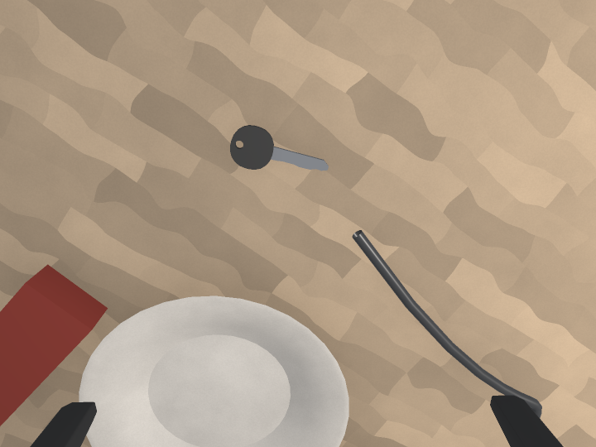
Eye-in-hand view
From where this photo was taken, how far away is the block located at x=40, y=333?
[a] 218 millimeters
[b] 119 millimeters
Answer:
[a] 218 millimeters
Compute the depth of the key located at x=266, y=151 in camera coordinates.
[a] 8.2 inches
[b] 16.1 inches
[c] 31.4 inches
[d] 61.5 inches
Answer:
[a] 8.2 inches
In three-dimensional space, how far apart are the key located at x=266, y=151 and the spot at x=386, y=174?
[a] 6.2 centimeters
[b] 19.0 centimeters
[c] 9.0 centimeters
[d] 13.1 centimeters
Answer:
[a] 6.2 centimeters
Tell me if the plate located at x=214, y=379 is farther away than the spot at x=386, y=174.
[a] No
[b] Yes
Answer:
[b] Yes
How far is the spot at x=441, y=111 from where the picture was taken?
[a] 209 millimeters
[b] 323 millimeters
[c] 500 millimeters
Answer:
[a] 209 millimeters
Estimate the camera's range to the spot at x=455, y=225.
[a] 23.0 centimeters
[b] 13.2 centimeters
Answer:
[a] 23.0 centimeters
